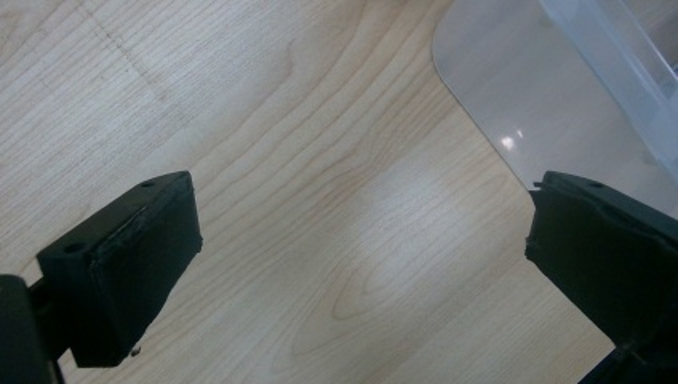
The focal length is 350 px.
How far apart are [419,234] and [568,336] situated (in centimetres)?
11.2

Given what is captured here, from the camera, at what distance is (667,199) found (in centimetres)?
20.9

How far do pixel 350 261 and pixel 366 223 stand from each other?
0.02m

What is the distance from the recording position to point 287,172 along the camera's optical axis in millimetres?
187

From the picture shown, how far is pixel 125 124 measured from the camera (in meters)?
0.18

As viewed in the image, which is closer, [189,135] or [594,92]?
[189,135]

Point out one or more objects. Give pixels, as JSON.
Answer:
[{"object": "clear box", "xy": [560, 88]}]

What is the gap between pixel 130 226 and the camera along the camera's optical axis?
2.68 inches

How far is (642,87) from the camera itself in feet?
0.32

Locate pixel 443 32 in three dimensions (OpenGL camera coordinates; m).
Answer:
(0.058, 0.089, -0.193)

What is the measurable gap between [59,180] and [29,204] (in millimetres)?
19

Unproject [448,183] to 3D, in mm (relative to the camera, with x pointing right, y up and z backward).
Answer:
(62, 5, -196)

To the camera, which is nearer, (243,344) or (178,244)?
(178,244)

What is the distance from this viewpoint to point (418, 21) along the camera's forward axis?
0.627ft

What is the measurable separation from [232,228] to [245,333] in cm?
5.8

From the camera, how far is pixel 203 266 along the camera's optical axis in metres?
0.18

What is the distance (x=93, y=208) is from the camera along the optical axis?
178 millimetres

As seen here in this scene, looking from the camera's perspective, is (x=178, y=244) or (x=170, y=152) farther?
(x=170, y=152)
